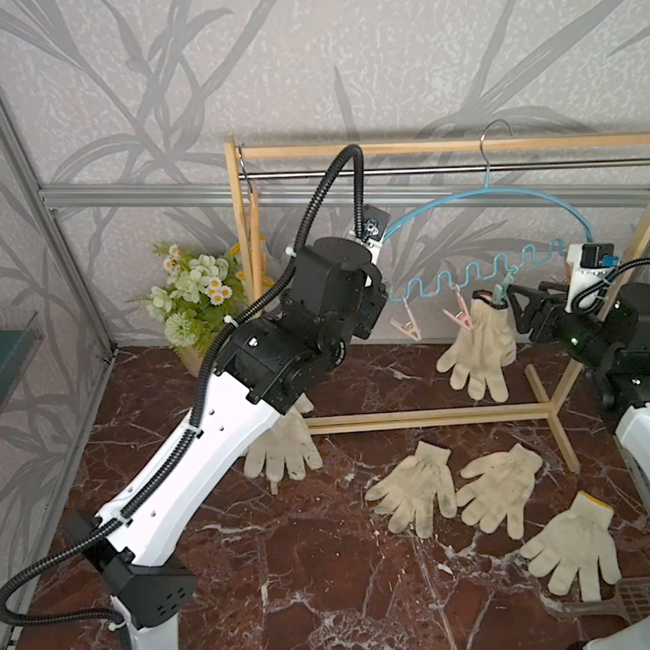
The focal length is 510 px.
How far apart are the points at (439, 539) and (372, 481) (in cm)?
16.5
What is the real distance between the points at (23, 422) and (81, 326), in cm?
28.3
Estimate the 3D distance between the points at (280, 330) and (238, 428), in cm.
10.1
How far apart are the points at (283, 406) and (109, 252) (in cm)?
79.1
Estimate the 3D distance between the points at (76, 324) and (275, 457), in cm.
62.2
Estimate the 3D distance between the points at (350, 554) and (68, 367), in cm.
72.8
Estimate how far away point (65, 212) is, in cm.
100.2
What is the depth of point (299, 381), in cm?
46.6
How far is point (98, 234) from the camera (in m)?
1.043
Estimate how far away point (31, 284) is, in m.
0.974
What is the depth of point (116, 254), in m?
1.079
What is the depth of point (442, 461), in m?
1.011
